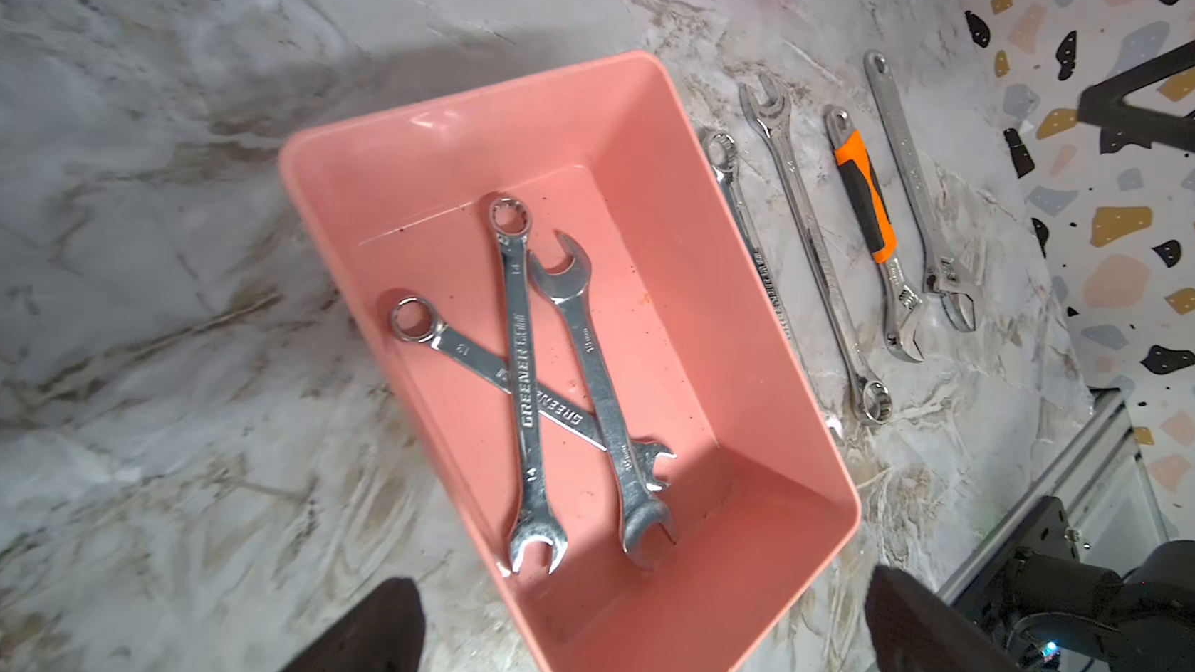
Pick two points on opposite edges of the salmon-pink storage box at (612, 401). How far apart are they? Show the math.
Real size ≈ 23.4 cm
Edge pixels: (459, 95), (742, 660)
Size in the image = √((742 - 459)² + (660 - 95)²) = 632 px
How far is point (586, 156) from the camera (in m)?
0.270
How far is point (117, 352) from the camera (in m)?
0.179
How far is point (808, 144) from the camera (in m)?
0.377
